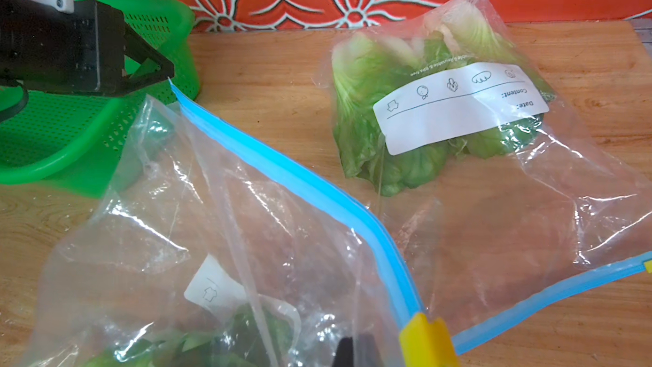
A gripper closing on the white label at (469,99) needs an opening of about 5.8 cm.
The physical length of the white label at (469,99) comes to roughly 14.0 cm.
The range from the camera to the white label at (469,99) is 27.1 cm.
